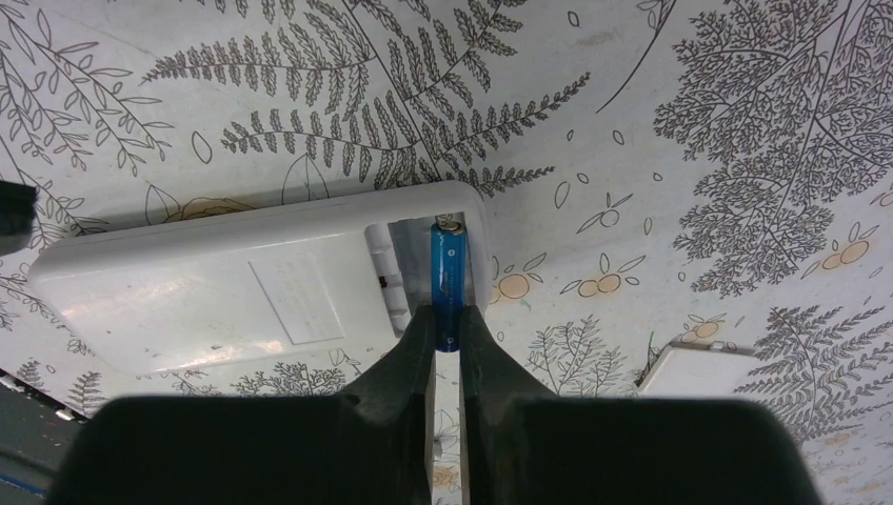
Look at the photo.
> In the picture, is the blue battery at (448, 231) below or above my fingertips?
above
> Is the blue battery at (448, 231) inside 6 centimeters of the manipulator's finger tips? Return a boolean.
true
